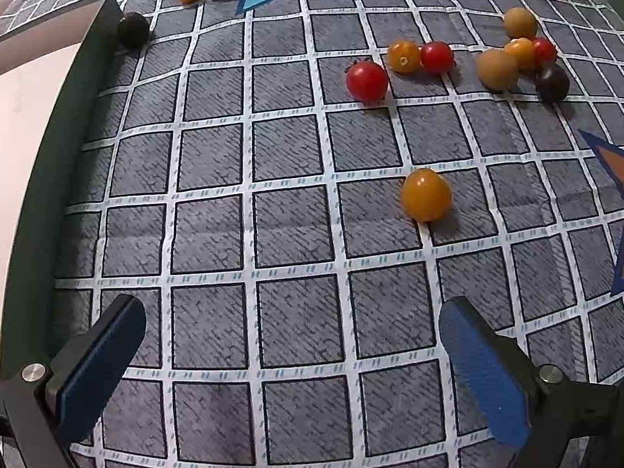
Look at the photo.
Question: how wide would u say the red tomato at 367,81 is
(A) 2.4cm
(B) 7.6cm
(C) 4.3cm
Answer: A

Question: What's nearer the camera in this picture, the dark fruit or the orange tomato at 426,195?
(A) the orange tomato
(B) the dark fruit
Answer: A

